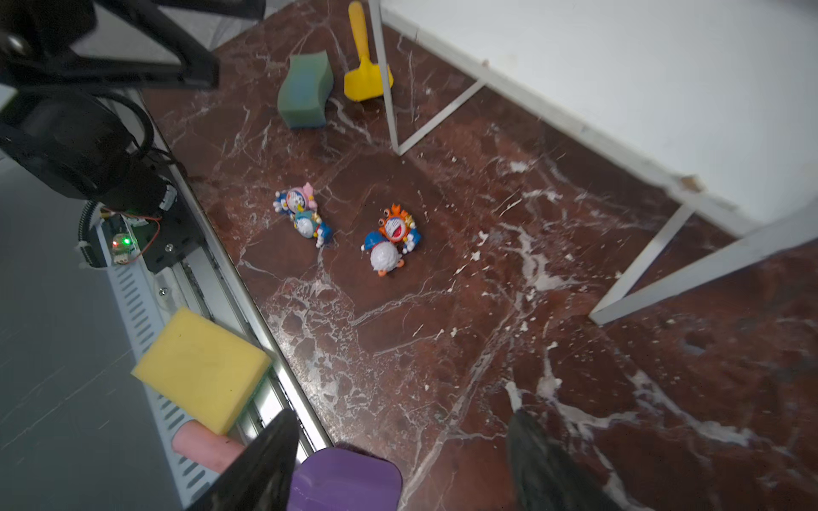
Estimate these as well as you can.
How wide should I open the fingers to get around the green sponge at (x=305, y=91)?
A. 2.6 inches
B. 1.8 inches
A
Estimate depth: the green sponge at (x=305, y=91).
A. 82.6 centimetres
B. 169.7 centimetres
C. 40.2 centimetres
C
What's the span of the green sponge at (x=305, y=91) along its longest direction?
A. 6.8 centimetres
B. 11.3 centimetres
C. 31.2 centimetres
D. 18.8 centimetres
B
